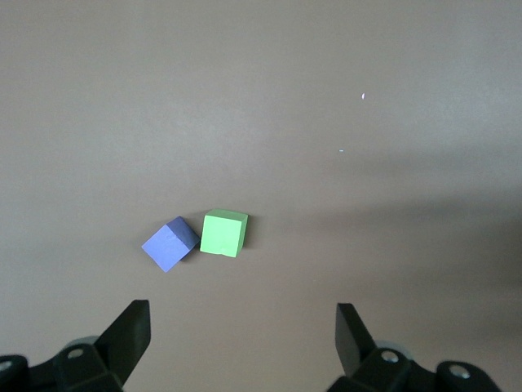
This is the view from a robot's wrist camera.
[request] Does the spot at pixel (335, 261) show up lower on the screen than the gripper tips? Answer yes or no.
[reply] No.
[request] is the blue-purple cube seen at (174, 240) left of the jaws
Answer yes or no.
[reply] yes
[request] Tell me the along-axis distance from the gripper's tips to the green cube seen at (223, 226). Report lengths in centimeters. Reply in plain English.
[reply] The forward offset of the green cube seen at (223, 226) from the gripper's fingertips along the tool axis is 33.4 cm.
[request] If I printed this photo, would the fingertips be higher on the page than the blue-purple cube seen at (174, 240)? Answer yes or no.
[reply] No.
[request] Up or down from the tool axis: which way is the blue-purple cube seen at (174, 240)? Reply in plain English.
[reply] For pointing at the blue-purple cube seen at (174, 240), the required vertical shift in the tool frame is down.
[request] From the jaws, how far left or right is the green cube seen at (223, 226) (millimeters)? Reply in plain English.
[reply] The side-to-side move that centers the gripper on the green cube seen at (223, 226) is 53 mm to the left.
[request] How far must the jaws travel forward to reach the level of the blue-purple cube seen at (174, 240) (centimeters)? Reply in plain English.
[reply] The remaining forward travel before the fingers are even with the blue-purple cube seen at (174, 240) is 34.4 cm.
